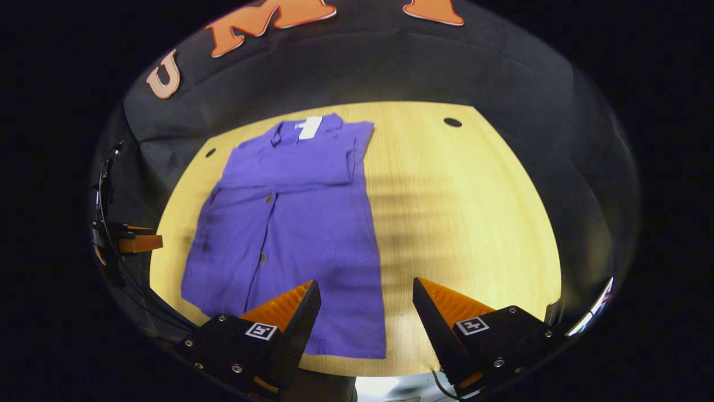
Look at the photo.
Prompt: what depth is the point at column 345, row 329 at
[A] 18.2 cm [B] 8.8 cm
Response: [A]

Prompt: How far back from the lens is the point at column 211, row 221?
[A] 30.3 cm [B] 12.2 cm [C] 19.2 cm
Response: [A]

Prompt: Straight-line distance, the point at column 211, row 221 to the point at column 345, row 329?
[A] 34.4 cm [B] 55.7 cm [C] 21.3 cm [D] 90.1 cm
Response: [A]

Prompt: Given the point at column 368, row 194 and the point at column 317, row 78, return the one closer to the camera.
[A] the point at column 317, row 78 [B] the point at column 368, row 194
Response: [B]

